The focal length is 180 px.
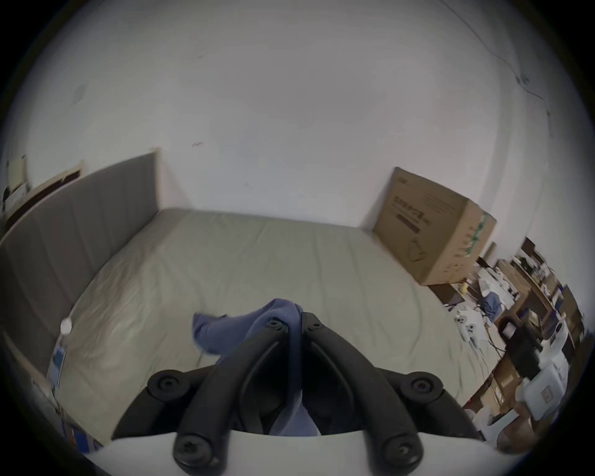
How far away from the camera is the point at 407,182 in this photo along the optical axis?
93.0 centimetres

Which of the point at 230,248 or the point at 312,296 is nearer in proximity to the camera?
the point at 312,296

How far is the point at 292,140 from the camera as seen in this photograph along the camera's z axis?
34.71 inches

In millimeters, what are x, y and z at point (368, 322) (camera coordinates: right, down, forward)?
(238, 281, 522)

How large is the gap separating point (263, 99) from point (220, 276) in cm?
89.9

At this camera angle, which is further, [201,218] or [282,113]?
[201,218]

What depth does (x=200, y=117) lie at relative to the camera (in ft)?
2.385

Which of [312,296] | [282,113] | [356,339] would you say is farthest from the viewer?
[282,113]

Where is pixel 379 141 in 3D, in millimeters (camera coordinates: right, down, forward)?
(514, -614, 926)

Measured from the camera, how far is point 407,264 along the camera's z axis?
0.881 m

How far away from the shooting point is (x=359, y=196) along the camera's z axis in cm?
111.4

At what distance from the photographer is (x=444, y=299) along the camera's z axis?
682 millimetres

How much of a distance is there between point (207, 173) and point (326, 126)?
738 mm

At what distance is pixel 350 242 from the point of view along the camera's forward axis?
3.300 ft

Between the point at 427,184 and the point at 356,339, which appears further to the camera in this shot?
the point at 427,184

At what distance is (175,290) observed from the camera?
0.465 m

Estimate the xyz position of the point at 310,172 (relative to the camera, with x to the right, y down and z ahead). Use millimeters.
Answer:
(74, -393, 994)

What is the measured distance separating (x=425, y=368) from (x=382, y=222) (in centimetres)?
98.8

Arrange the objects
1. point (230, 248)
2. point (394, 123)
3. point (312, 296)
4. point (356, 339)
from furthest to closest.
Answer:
point (394, 123) > point (230, 248) > point (312, 296) > point (356, 339)

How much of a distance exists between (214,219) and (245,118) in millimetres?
590

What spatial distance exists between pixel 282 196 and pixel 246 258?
50.2cm

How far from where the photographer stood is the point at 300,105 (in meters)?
0.780

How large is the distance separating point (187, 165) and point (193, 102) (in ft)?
1.258
